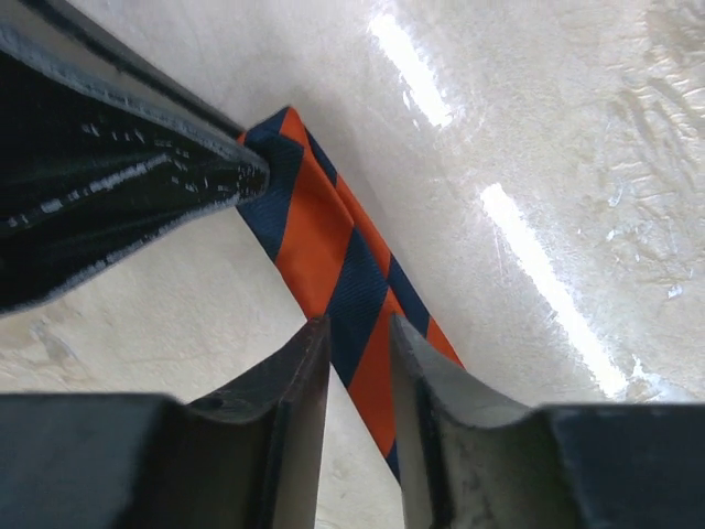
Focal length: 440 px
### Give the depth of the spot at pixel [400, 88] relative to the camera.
16.1 cm

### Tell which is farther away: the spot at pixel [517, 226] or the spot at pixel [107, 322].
The spot at pixel [107, 322]

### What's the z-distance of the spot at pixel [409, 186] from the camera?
16.5 cm

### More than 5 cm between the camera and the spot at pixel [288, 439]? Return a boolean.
True

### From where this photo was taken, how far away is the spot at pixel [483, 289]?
16.6 cm

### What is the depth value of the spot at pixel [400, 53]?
15.9 cm

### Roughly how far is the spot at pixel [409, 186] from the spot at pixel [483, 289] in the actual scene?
4.8 cm

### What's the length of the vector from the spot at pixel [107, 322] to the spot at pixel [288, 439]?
16.6 cm

